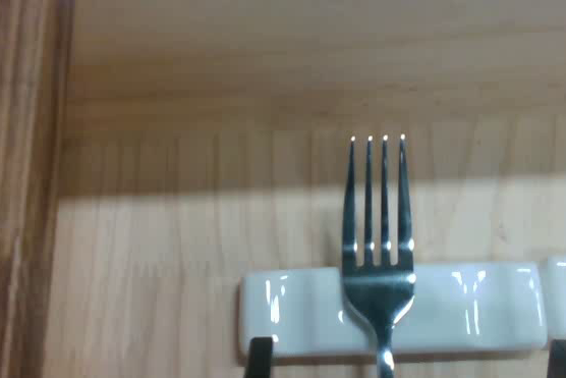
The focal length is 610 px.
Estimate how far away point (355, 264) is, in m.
0.235
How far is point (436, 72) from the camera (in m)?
0.232
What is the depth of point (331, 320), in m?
0.232
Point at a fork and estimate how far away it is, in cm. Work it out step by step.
Position in the image: (379, 290)
Edges: (345, 298), (414, 294)
Size in the image = sqrt((414 - 345)^2 + (298 - 294)^2) = 69 px
True size: about 2.6 cm
Distance = focal length * true size / size in the image = 610 * 2.6 / 69 = 23.0 cm
